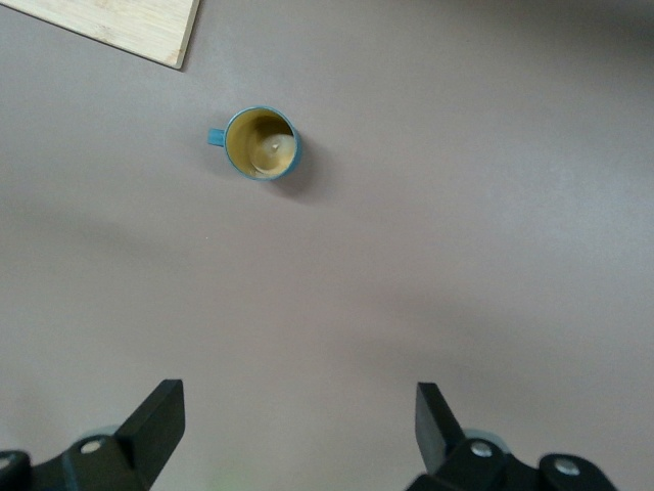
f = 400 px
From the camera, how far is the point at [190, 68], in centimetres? roughly 51.7 cm
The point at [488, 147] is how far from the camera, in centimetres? roughly 52.4 cm
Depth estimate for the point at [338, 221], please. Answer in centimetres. roughly 54.9 cm
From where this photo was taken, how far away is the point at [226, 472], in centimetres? roughly 63.0 cm
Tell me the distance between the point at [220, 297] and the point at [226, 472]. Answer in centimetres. roughly 29.4 cm
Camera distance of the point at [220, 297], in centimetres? roughly 57.4 cm
